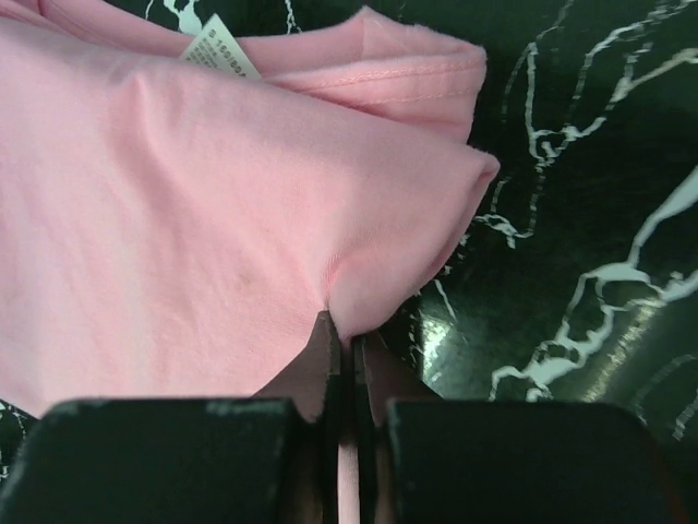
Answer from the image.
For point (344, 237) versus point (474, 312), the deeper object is point (474, 312).
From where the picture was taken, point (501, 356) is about 0.17 m away.
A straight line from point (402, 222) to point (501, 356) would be 0.08 m long.
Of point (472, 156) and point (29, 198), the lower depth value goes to point (472, 156).
